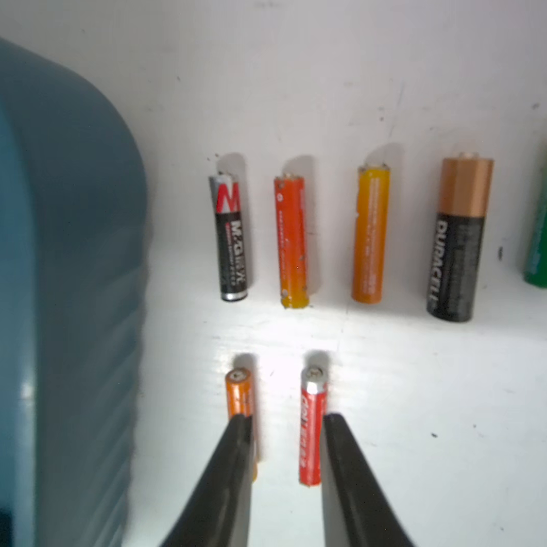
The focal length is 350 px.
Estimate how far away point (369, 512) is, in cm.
6.2
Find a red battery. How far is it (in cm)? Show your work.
Position in the image: (310, 426)
Edges: (309, 486), (315, 357)
Span in the image = √((315 - 309)² + (486 - 357)²) = 129 px
Actual span ≈ 4.6 cm
Distance from the camera = focal length × actual span / span in the image = 350 × 4.6 / 129 = 12.5 cm
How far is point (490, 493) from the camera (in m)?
0.132
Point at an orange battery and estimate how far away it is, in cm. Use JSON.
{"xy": [240, 394], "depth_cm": 13.0}
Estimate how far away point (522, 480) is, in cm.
12.9
